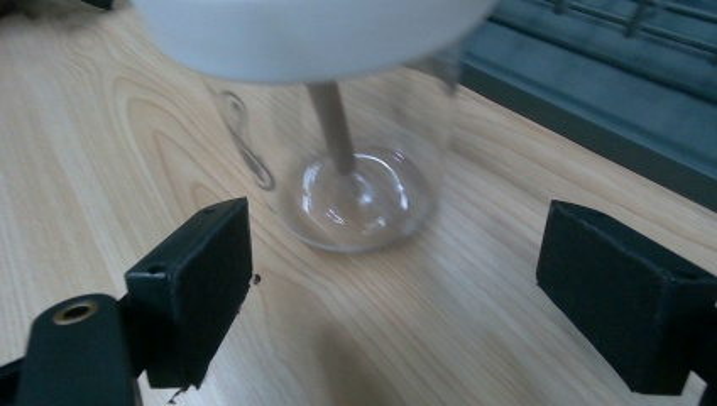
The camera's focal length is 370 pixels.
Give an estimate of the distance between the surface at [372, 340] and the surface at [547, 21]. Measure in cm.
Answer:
Straight line: 16.9cm.
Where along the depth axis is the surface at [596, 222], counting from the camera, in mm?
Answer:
78mm, roughly.
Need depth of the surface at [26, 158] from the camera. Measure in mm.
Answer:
Roughly 194mm.
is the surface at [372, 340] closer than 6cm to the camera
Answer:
Nope.
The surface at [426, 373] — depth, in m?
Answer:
Maybe 0.116m.
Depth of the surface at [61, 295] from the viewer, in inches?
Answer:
The surface at [61, 295] sits about 5.7in away.
